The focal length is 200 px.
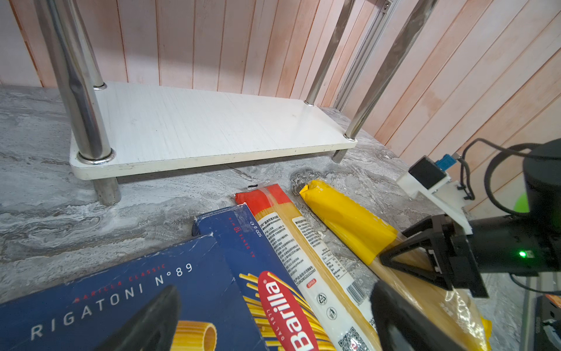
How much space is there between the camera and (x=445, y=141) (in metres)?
0.635

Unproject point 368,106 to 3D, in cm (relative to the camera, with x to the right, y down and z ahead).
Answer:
(19.9, -14.8, 41.7)

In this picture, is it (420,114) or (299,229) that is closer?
(299,229)

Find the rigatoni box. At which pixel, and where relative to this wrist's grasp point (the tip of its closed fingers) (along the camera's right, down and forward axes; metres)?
(121,291), offset (-0.104, 0.020, 0.040)

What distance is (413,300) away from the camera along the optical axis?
0.256 m

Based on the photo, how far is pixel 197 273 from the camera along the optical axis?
0.159 m

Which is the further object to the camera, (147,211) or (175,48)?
(175,48)

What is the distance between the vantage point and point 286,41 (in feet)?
1.942

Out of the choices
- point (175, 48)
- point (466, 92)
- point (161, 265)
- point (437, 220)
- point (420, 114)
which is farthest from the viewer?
point (420, 114)

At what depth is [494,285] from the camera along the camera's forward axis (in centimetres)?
36.9

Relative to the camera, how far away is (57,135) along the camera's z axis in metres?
0.289

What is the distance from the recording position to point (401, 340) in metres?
0.078

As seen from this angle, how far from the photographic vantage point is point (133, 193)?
0.263m

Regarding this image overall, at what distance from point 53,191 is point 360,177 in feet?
1.784

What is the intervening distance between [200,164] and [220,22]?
0.399 metres

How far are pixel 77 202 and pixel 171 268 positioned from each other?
175 mm

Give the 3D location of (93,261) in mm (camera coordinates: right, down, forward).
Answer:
(-183, 75, 198)

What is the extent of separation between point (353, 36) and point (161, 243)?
0.847m
